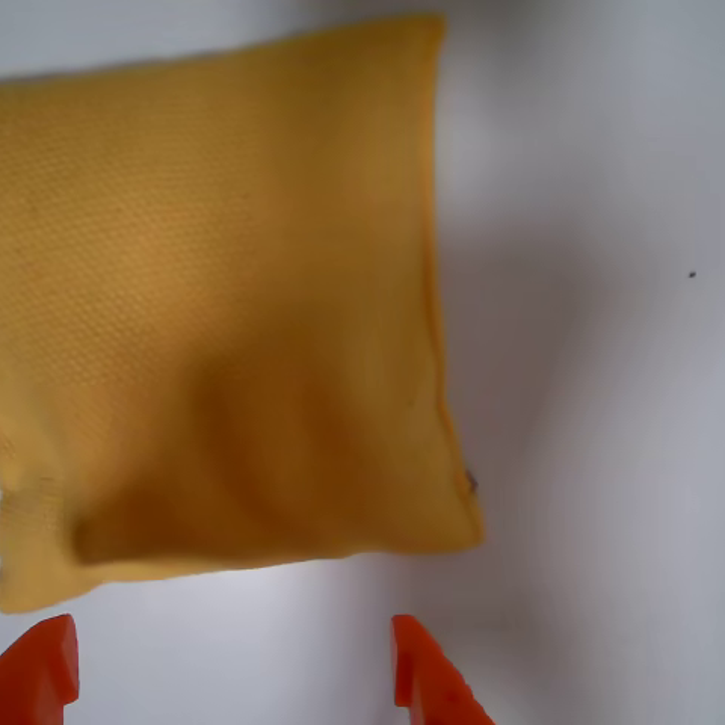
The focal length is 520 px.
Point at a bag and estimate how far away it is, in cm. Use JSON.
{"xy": [200, 301], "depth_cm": 9.5}
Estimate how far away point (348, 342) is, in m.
0.103
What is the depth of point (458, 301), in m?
0.112
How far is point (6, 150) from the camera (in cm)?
8.5
